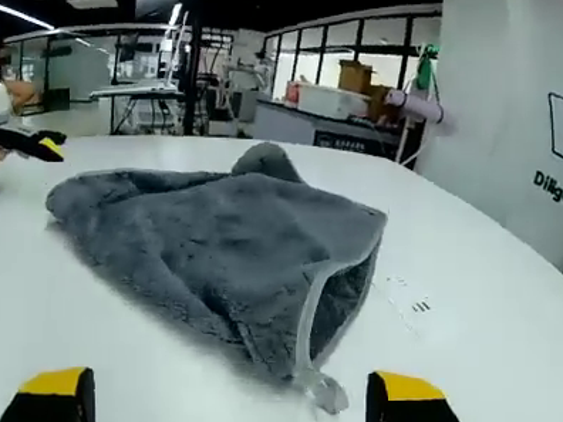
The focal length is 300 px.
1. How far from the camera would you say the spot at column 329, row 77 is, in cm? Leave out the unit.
483.8
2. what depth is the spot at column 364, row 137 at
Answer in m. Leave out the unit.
2.367
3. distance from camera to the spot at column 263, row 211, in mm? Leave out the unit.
320
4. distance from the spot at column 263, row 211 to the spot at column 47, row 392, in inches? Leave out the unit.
10.7
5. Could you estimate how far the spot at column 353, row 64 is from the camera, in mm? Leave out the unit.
2590
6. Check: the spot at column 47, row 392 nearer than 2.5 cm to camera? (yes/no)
No
